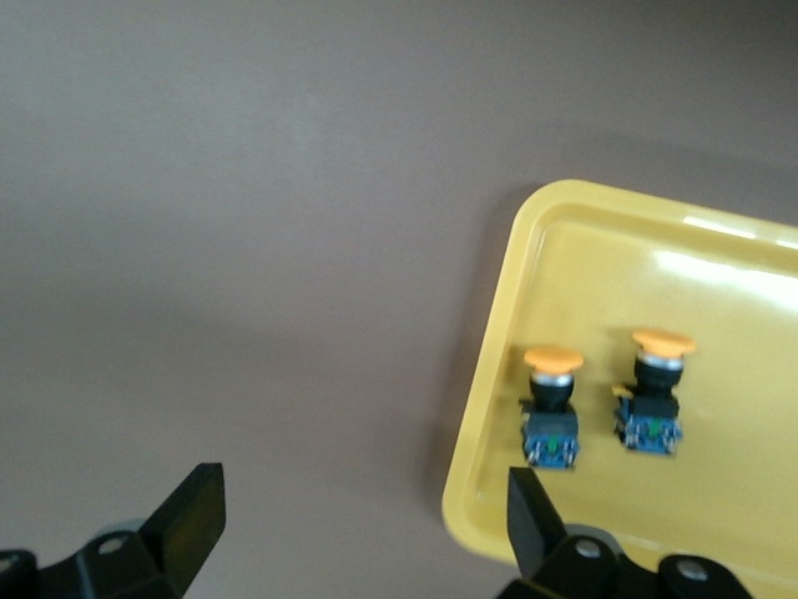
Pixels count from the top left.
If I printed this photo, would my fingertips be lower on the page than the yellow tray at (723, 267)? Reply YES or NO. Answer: YES
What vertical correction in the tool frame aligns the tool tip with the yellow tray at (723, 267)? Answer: 0.063m up
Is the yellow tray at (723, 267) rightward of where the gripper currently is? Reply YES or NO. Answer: YES
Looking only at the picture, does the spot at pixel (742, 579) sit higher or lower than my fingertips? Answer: lower
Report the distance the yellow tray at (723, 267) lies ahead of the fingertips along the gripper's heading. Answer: 0.170m
